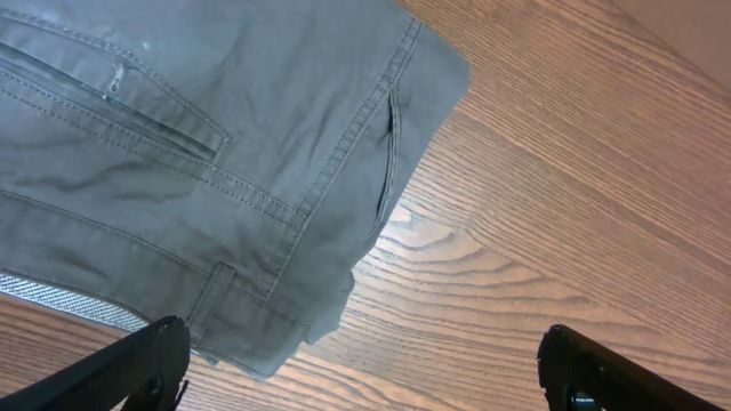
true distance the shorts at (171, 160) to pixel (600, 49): 363 mm
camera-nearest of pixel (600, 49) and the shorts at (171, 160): the shorts at (171, 160)
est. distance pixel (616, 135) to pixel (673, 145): 73 mm
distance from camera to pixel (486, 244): 298 mm
